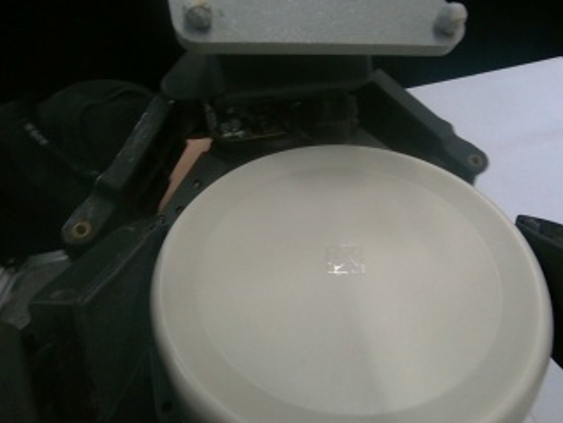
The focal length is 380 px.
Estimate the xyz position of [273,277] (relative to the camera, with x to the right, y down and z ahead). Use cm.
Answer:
(-0.1, 1.3, 7.5)

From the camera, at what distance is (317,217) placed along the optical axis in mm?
84

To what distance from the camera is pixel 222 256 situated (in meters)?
0.08

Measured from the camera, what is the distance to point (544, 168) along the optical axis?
335 mm

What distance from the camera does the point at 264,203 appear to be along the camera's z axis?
0.285 ft

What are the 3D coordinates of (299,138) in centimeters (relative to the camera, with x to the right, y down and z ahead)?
(0.6, -2.3, 12.2)

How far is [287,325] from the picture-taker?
0.07 meters

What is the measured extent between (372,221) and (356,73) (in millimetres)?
46

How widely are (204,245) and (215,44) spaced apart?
0.132ft

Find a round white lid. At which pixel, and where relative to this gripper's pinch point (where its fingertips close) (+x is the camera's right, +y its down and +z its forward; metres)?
[350, 282], offset (-0.002, 0.005, -0.039)

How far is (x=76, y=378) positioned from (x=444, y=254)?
0.07m

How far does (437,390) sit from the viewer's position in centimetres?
5.9

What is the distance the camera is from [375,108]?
0.410 feet

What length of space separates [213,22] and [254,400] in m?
0.07

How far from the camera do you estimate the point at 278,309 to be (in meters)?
0.07

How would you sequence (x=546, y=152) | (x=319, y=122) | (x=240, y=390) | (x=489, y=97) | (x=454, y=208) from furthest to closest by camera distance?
(x=489, y=97), (x=546, y=152), (x=319, y=122), (x=454, y=208), (x=240, y=390)

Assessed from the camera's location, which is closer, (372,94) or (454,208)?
(454,208)

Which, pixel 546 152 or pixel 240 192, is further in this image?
pixel 546 152
